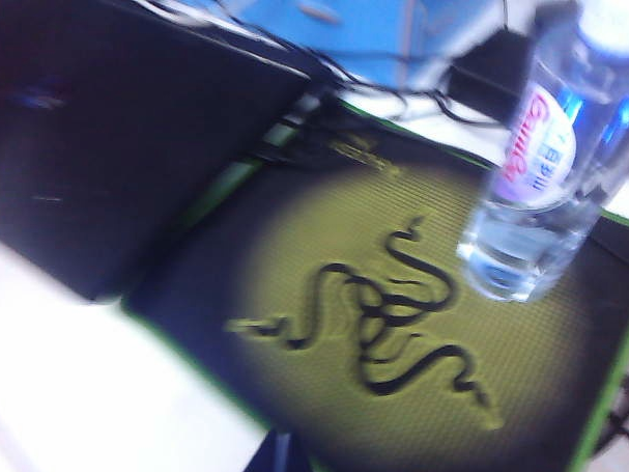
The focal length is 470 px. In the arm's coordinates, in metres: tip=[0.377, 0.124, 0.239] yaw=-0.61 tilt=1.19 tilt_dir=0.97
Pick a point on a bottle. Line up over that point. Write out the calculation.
Bottle: at (538, 176)
Going straight down, the gripper lands: below the picture
Gap right in the picture ≈ 0.097 m
Gap up in the picture ≈ 0.123 m
Picture right, in the arm's axes = (cos(yaw), sin(yaw)) = (cos(-0.61), sin(-0.61)) = (0.820, -0.573)
Picture up, in the arm's axes = (-sin(yaw), cos(yaw)) = (0.573, 0.820)
Move = gap right × picture right + gap up × picture up = 0.097 × (0.820, -0.573) + 0.123 × (0.573, 0.820) = (0.150, 0.045) m
Target = tip + move = (0.377, 0.124) + (0.150, 0.045) = (0.527, 0.169) m
Length of the move = √(0.150² + 0.045²) = 0.157 m
Lined up before the move (within 0.02 m)? 0.157 ≥ 0.02, so no
